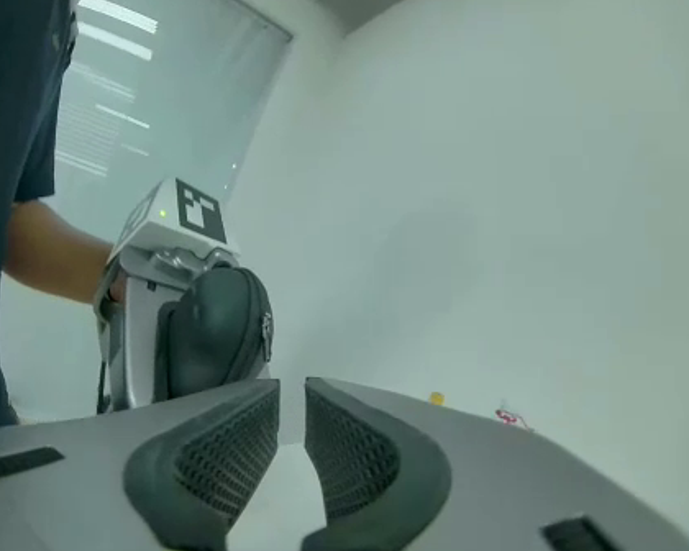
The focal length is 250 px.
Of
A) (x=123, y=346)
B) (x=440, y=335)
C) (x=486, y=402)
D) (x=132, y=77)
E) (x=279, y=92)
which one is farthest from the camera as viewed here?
(x=279, y=92)

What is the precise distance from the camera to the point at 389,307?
26.39 inches

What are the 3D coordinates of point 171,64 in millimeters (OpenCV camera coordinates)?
(-802, -1049, 774)

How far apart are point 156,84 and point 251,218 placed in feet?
2.812

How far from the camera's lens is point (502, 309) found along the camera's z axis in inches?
19.34

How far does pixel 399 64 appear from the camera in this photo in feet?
3.016

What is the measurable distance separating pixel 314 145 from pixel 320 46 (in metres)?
0.767

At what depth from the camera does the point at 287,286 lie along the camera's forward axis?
99.2 cm

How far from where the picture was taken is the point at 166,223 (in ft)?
0.439

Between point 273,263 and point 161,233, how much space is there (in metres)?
0.986

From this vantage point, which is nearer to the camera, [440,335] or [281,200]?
[440,335]

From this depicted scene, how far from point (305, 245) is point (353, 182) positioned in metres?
0.311

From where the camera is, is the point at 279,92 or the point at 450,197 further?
the point at 279,92

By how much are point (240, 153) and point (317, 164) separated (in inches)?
16.61

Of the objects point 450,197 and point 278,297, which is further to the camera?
point 278,297

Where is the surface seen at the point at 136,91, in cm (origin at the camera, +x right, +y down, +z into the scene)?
(-93.6, -87.8, 71.7)

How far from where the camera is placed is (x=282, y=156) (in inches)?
47.73

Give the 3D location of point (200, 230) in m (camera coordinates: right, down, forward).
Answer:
(-0.108, -0.034, 0.164)

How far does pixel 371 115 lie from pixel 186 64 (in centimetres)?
97.2

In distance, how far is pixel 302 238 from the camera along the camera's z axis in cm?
101.6

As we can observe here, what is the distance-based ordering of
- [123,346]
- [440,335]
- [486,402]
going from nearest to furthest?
[123,346] < [486,402] < [440,335]

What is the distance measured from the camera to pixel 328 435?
0.093 meters

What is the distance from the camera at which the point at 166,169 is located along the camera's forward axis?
91.1cm
